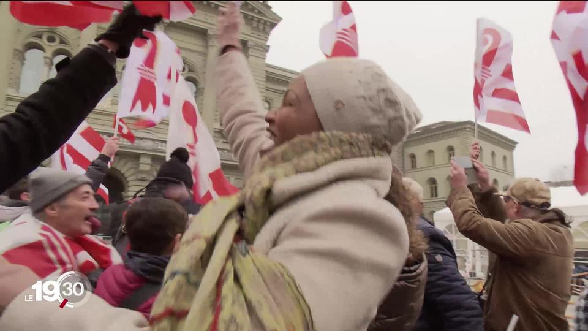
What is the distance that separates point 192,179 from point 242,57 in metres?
1.71

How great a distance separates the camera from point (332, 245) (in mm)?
743

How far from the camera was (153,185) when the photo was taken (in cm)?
295

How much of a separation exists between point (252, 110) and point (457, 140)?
3408cm

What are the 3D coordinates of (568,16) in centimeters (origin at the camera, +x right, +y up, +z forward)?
(159, 86, 239)

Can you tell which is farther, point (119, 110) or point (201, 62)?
point (201, 62)

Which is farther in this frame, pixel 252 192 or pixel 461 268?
pixel 461 268

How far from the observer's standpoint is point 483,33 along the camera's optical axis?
3625 millimetres

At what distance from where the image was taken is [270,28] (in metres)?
14.3

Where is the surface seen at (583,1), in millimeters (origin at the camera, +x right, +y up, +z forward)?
(1628, 921, 2307)

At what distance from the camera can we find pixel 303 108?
101 cm

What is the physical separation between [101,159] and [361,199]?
2.49 meters

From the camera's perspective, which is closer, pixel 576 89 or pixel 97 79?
pixel 97 79

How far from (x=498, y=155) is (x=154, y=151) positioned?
100 feet

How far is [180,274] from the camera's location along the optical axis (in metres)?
0.72

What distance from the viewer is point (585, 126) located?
8.13 ft

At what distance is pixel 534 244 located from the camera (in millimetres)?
2137

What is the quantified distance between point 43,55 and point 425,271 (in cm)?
1596

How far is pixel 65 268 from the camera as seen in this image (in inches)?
59.3

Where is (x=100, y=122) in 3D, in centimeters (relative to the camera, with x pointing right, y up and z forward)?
(-611, 134, 1293)

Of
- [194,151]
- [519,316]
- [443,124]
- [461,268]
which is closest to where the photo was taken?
[519,316]

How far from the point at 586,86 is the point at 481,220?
42.9 inches

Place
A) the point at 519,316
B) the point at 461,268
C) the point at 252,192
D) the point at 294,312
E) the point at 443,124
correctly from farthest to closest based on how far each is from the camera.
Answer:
the point at 443,124
the point at 461,268
the point at 519,316
the point at 252,192
the point at 294,312
